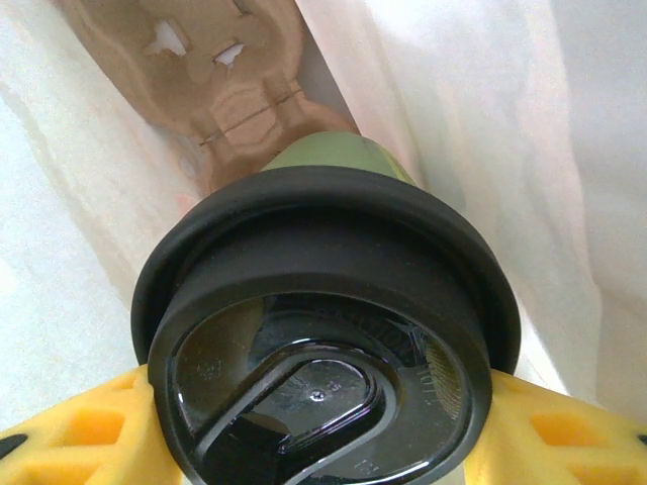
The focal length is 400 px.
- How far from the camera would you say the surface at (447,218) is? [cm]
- 7.6 centimetres
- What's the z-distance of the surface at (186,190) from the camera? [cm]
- 26.4 centimetres
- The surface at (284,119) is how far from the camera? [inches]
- 9.2 inches
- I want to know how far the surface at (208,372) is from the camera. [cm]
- 8.3 centimetres
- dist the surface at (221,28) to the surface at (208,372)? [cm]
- 20.8 centimetres
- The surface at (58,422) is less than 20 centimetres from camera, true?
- yes
